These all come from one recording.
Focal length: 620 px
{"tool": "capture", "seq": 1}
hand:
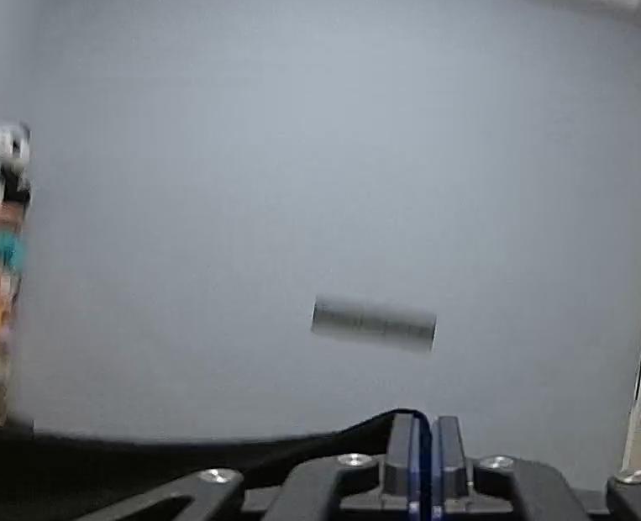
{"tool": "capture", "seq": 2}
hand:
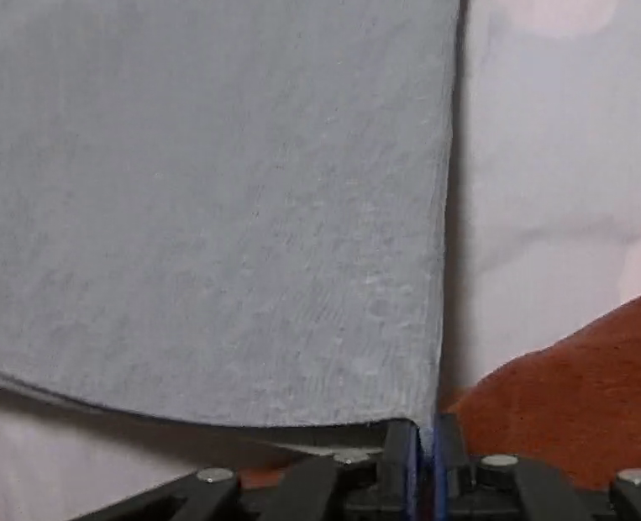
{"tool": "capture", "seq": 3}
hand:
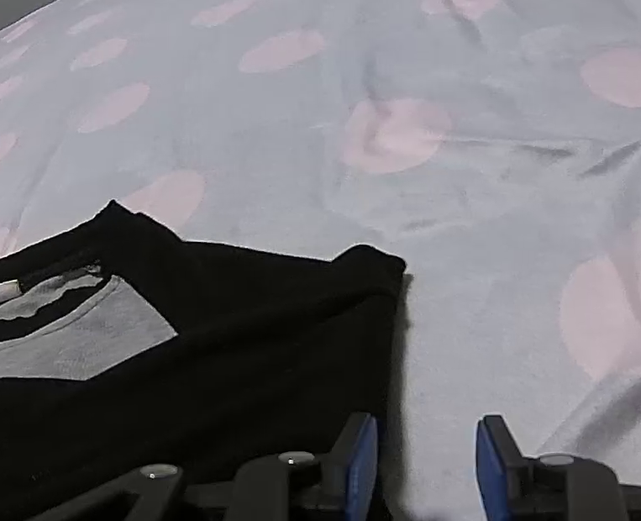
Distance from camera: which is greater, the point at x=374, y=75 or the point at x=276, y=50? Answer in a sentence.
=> Between the point at x=374, y=75 and the point at x=276, y=50, the greater distance from the camera belongs to the point at x=276, y=50.
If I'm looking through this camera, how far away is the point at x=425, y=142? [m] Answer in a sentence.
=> Relative to the camera, the point at x=425, y=142 sits at a depth of 0.35 metres.
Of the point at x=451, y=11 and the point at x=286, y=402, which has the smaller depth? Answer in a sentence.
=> For the point at x=451, y=11 versus the point at x=286, y=402, closer to the camera is the point at x=286, y=402.
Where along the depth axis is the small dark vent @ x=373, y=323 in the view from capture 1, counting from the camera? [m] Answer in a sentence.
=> From the lens, the small dark vent @ x=373, y=323 in the view from capture 1 is about 2.27 metres away.
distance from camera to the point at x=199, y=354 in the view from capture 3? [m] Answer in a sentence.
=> Looking through the camera, the point at x=199, y=354 in the view from capture 3 is about 0.27 metres away.
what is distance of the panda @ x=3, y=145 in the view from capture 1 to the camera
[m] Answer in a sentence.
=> The distance between the lens and the panda @ x=3, y=145 in the view from capture 1 is 2.26 metres.
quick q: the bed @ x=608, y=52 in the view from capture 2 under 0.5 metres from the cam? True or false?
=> True
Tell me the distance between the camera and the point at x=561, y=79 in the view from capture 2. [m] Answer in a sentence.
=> From the lens, the point at x=561, y=79 in the view from capture 2 is about 0.31 metres away.
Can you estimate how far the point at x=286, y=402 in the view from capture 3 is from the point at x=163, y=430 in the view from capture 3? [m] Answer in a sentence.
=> Taking depth into account, the point at x=163, y=430 in the view from capture 3 and the point at x=286, y=402 in the view from capture 3 are 0.05 metres apart.
